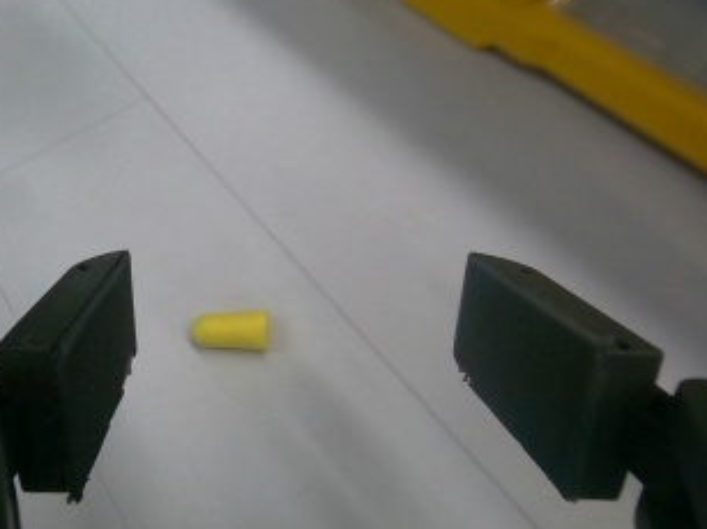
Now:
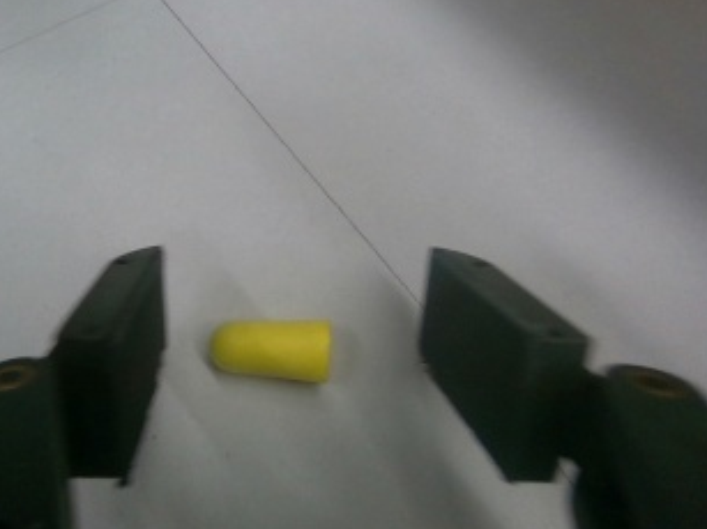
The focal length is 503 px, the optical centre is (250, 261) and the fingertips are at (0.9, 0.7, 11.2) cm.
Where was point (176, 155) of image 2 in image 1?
[168, 211]
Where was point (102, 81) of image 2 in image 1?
[117, 165]
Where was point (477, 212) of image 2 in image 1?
[369, 238]
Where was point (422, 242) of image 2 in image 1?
[332, 259]
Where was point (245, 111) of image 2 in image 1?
[214, 180]
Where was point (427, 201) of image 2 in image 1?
[336, 232]
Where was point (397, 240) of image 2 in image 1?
[315, 258]
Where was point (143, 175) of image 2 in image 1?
[146, 226]
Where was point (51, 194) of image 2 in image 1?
[86, 241]
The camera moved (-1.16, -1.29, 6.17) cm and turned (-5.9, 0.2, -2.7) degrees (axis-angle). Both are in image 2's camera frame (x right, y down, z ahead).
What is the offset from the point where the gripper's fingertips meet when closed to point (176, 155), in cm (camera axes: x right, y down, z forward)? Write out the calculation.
Match in image 1: (168, 211)
Lens distortion: small
Without the rotation = (168, 211) rotated by (5.9, -0.2, 2.7) degrees = (169, 154)
Parallax in x = 169 − 176 = -7 px, too small to triangulate
Estimated depth ≈ 13.2 cm
Right of the camera = (x − centre x) × depth ÷ focal length = (176 − 250) × 13.2 ÷ 503 = -1.9 cm
Down from the camera = (y − centre y) × depth ÷ focal length = (155 − 261) × 13.2 ÷ 503 = -2.8 cm
Offset = (right, down, depth) − fingertips = (-1.9, -2.8, 13.2) − (0.9, 0.7, 11.2) = (-2.8, -3.5, 2.0) cm
Would closing now pinch that exact spot? no
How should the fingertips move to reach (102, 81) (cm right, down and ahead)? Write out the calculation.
Match in image 1: (117, 165)
Lens distortion: small
Without the rotation = (117, 165) rotated by (5.9, -0.2, 2.7) degrees = (118, 103)
Parallax in y = 103 − 81 = 22 px
Pixels from centre = 103 − 261 = -158 px
Depth = (focal length × move down − pixels from centre × move ahead) ÷ parallax = (503 × (-1.29) − (-158) × 6.17) ÷ 22 = (-648.87 − (-974.86)) ÷ 22 = 325.99 ÷ 22 = 14.8 cm
Right of the camera = (x − centre x) × depth ÷ focal length = (102 − 250) × 14.8 ÷ 503 = -4.4 cm
Down from the camera = (y − centre y) × depth ÷ focal length = (81 − 261) × 14.8 ÷ 503 = -5.3 cm
Offset = (right, down, depth) − fingertips = (-4.4, -5.3, 14.8) − (0.9, 0.7, 11.2) = (-5.3, -6.0, 3.6) cm
Would closing now pinch that exact spot? no
